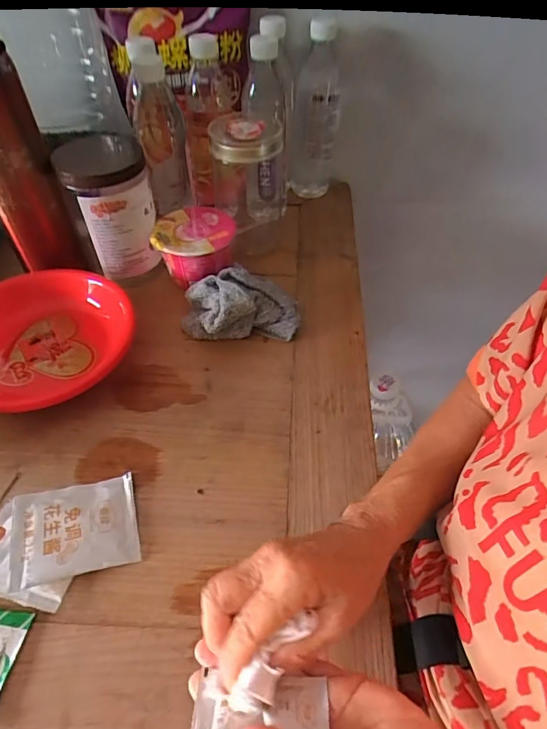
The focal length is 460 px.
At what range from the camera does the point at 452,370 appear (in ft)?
3.751

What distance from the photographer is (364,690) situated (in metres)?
0.268

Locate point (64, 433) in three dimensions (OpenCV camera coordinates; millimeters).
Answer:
(-203, 67, 444)

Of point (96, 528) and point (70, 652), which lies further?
point (96, 528)

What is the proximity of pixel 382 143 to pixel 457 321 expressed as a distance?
457mm

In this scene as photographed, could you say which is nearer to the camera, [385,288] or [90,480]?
[90,480]

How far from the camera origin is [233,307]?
49.3 cm

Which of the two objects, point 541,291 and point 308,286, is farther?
point 308,286

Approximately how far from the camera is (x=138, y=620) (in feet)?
1.132

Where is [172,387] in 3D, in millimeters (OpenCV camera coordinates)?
(-106, 25, 480)

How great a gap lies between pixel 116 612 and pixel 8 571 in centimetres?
8.8

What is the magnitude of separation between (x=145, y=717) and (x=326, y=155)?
716 mm

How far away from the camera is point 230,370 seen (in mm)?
498

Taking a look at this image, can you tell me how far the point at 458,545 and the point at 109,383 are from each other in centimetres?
35.7

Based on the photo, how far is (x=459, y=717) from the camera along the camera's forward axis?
29.6 centimetres

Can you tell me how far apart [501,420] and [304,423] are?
0.189 m

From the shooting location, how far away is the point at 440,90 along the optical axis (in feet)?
2.828

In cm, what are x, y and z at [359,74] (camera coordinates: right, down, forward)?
(12.0, -40.4, 63.8)

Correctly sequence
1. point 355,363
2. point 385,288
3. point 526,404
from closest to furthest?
point 526,404 < point 355,363 < point 385,288

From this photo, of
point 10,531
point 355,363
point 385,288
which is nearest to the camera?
point 10,531

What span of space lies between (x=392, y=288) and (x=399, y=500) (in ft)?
2.377

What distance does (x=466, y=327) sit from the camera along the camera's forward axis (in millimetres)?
1097

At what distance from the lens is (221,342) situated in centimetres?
52.0
